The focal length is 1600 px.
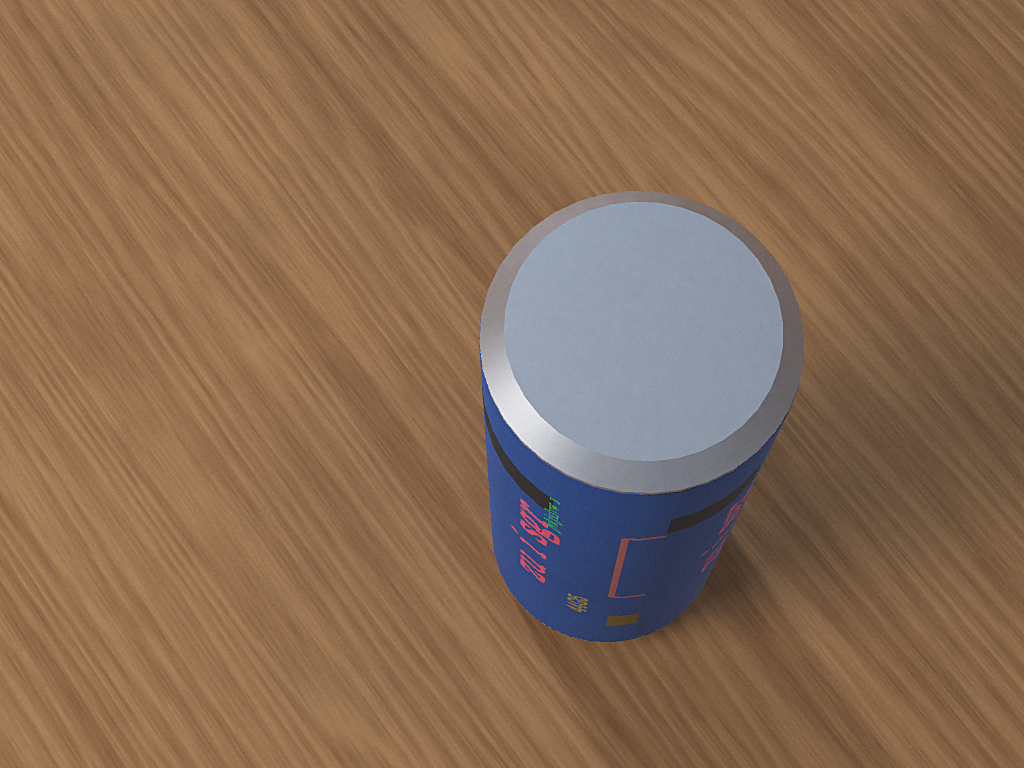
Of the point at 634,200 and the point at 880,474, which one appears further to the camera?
the point at 880,474

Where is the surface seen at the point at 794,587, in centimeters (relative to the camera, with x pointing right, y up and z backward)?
(6.7, -4.8, -37.9)

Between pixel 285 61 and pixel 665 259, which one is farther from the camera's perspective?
pixel 285 61

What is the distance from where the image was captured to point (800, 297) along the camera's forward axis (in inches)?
15.91

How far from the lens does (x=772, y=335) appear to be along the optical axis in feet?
0.842

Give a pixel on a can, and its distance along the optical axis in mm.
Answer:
(629, 405), 253 mm

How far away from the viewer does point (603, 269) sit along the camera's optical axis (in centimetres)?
26.1

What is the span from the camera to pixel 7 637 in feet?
1.233

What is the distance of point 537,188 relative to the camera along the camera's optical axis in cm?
41.5

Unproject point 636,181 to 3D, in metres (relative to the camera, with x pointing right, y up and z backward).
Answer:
(0.032, 0.053, -0.415)

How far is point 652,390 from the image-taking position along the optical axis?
9.99 inches

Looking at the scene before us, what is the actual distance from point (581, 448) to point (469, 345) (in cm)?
15.2

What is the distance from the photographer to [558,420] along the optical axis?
25.2 cm

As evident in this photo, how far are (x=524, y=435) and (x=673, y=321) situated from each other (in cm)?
3.0

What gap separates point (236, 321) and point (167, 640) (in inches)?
3.21

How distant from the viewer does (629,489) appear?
252 millimetres

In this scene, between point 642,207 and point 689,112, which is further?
point 689,112
